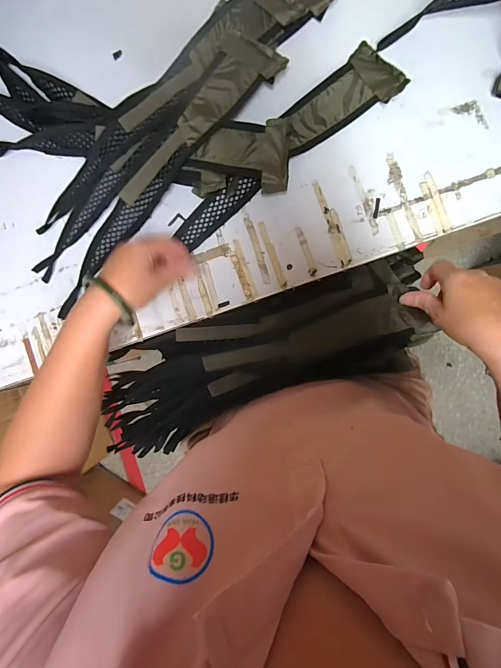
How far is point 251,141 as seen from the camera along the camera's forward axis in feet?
1.468

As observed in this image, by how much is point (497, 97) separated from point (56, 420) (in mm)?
640

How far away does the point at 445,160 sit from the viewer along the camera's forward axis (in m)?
0.440

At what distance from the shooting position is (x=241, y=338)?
0.485 metres

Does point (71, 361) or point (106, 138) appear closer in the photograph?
point (71, 361)

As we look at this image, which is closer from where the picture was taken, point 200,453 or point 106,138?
point 200,453

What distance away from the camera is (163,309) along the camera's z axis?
508mm

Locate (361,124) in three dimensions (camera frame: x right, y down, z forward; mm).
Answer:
(150, -283, 451)

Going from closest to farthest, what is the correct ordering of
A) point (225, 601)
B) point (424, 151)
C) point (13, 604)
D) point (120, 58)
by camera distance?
point (225, 601) < point (13, 604) < point (424, 151) < point (120, 58)

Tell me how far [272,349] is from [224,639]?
325 millimetres

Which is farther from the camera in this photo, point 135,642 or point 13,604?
point 13,604

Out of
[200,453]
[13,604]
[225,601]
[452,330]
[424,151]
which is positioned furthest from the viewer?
[424,151]

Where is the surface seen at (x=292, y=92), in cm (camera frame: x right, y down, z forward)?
(5.7, -33.0, 45.9)

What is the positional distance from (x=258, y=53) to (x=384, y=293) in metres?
0.355

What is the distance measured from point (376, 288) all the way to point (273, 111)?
27.7 cm

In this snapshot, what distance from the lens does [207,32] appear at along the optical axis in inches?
17.66

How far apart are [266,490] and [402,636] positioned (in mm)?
120

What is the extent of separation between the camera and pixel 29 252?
0.533 meters

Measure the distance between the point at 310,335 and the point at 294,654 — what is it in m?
0.333

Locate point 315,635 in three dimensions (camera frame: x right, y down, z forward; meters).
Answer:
(0.033, 0.152, 0.169)

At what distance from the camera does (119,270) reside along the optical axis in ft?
1.188

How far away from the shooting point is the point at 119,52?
50.1cm

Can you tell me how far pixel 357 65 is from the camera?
1.443 feet
